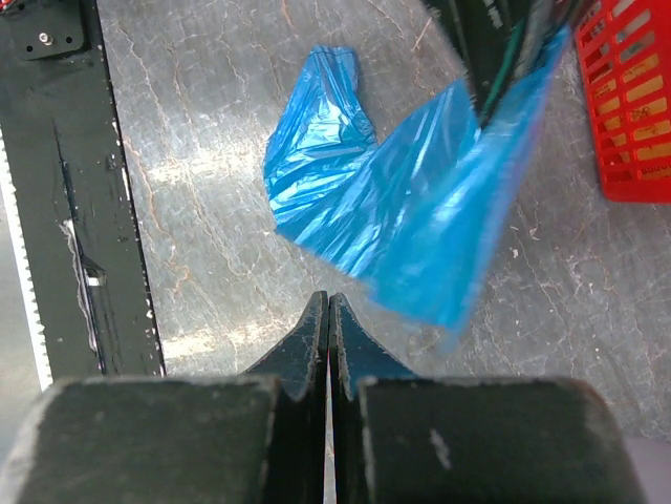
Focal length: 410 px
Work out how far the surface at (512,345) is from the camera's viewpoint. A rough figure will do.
Somewhere near 38 cm.
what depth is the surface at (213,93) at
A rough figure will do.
39 cm or so.
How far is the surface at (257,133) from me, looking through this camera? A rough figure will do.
Approximately 39 cm.
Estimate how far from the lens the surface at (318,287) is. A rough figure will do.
Roughly 39 cm.
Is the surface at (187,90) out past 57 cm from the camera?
no
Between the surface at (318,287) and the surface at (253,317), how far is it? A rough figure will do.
Straight line: 7 cm.
